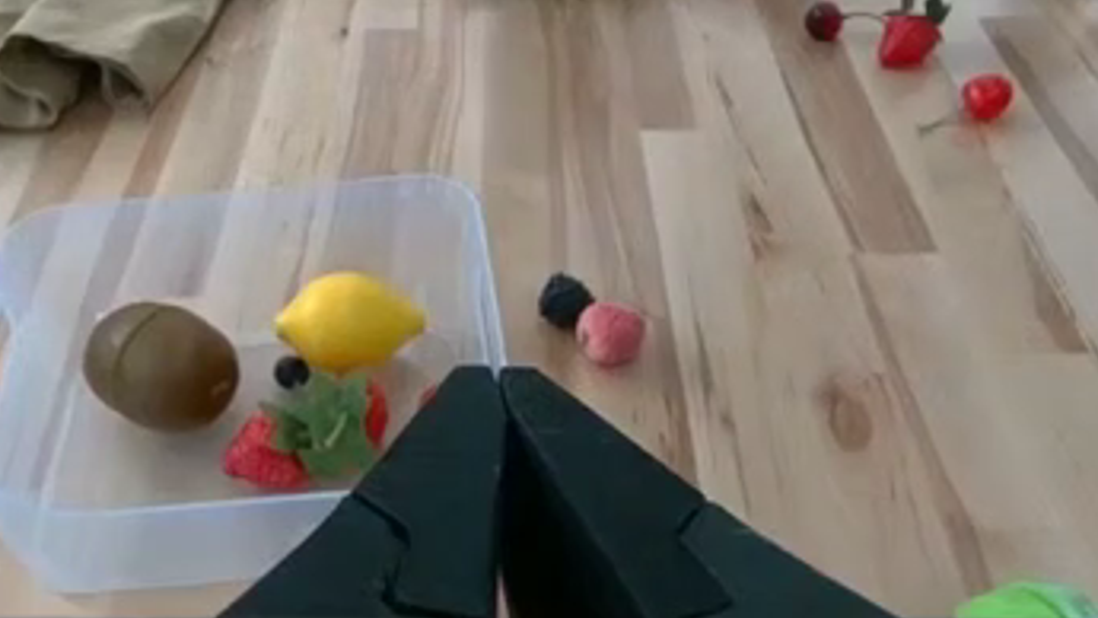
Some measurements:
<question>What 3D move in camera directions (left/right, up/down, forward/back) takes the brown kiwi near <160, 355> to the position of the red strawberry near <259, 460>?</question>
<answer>right: 4.1cm, down: 4.1cm and back: 0.7cm</answer>
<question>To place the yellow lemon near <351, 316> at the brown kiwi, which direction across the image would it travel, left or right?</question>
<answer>left</answer>
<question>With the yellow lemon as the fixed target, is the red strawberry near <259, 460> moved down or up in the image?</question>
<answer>up</answer>
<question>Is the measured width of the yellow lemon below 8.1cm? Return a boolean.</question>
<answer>true</answer>
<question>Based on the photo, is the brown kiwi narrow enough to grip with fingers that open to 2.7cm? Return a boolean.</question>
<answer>false</answer>
